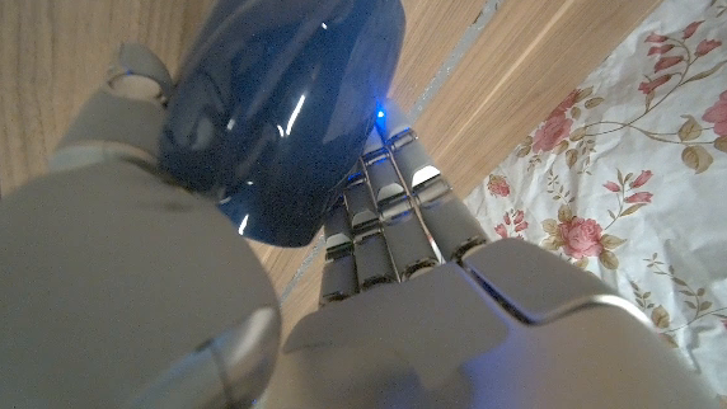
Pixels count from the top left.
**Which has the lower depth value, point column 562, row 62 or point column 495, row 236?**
point column 562, row 62

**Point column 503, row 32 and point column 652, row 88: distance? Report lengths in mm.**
238 mm

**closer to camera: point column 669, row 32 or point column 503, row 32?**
point column 503, row 32

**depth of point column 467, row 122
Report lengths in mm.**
384 mm

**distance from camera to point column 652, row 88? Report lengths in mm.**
368 mm

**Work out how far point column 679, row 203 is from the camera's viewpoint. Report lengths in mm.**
327 mm

